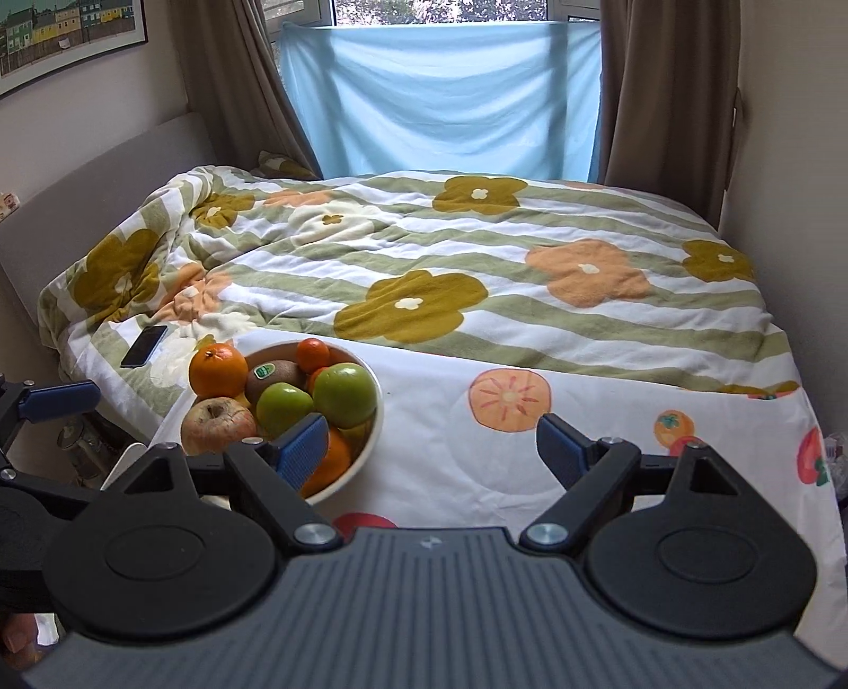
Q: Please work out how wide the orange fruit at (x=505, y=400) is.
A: About 7.9 cm.
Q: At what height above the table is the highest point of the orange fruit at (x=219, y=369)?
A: About 7.9 cm.
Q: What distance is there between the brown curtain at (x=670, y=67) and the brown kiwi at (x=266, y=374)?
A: About 139.8 cm.
